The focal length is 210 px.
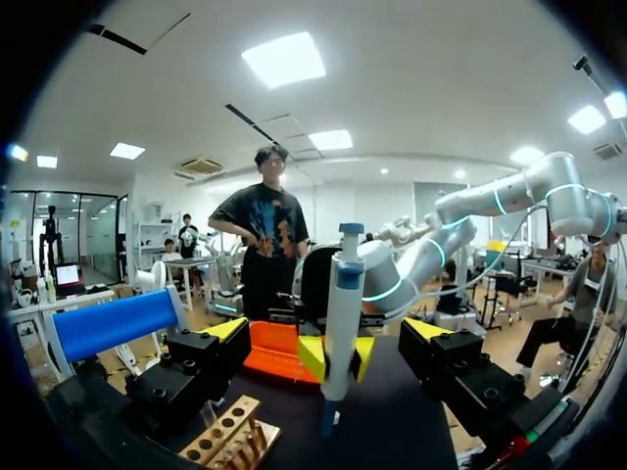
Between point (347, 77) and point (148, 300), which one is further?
point (347, 77)

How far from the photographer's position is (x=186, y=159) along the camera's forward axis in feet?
9.984

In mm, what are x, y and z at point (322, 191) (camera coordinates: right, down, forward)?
(-9, -1424, 5410)

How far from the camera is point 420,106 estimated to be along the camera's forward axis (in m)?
1.848

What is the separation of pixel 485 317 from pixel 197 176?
20.008ft

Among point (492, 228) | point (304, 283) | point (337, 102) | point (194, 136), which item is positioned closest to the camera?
point (304, 283)

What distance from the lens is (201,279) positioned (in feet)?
11.650

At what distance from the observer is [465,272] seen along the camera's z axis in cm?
202.3

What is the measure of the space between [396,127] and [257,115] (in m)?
1.885

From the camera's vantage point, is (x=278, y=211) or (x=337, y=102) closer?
(x=278, y=211)

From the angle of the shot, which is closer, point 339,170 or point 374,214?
point 339,170

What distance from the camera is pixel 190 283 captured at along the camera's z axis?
347.5 cm

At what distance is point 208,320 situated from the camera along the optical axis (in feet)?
7.861

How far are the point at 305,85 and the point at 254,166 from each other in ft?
9.068

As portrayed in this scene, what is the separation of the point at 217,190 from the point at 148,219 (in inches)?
96.62

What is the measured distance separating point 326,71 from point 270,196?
139.3cm

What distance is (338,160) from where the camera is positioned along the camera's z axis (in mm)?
3718

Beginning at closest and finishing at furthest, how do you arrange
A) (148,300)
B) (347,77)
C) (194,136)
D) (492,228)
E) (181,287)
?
(148,300)
(347,77)
(194,136)
(181,287)
(492,228)

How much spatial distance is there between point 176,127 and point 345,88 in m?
2.208

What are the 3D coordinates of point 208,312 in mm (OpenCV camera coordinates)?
(-1737, 1027, 2685)

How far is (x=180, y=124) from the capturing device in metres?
1.903

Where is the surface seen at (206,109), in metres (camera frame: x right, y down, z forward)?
(-1.356, -1.578, 1.746)

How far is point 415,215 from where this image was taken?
4915mm
